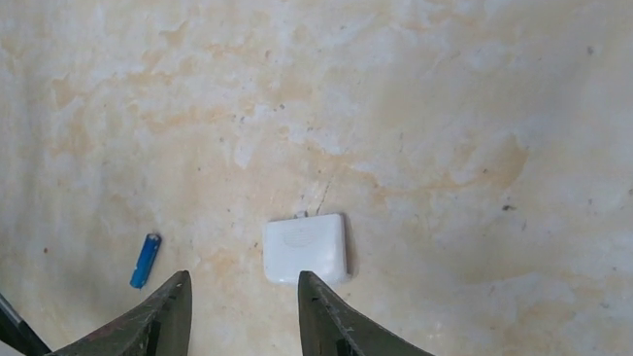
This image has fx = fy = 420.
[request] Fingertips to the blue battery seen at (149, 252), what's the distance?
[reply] That's about 6.4 in.
